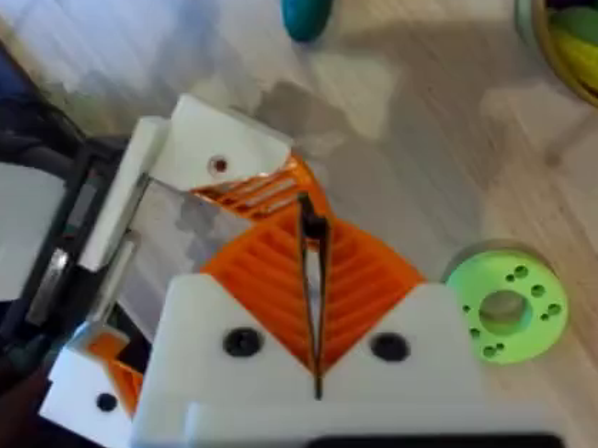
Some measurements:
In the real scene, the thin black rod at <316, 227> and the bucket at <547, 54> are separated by 16.7 centimeters, point to point.
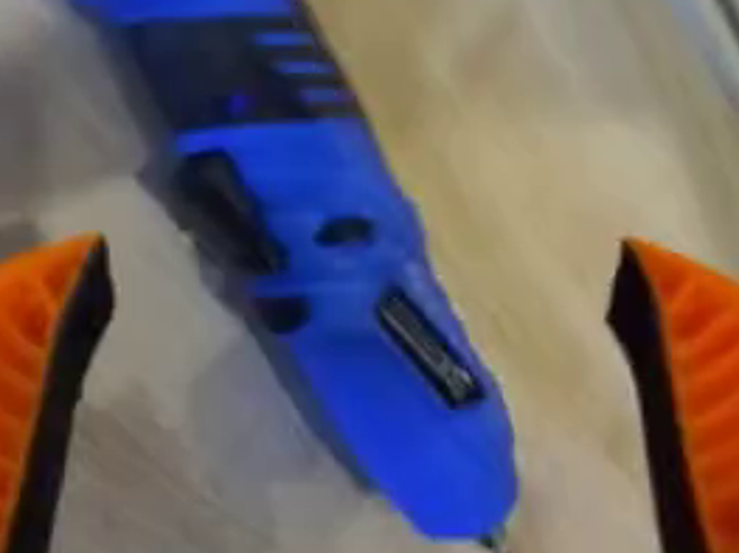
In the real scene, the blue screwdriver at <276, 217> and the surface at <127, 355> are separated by 5.4 centimeters, point to point.
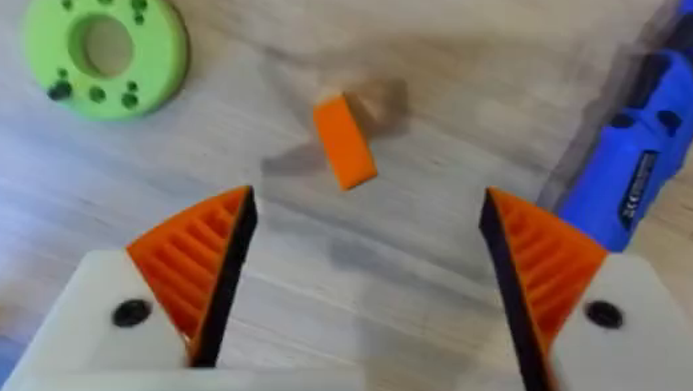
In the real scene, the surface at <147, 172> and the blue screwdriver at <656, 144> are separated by 32.0 centimeters, point to point.
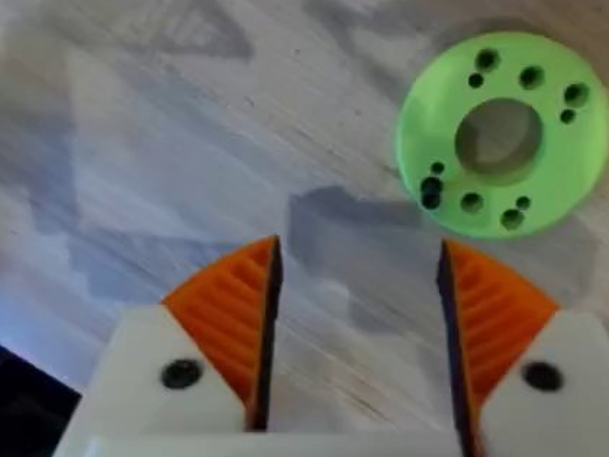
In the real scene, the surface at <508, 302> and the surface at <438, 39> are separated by 12.4 centimeters, point to point.
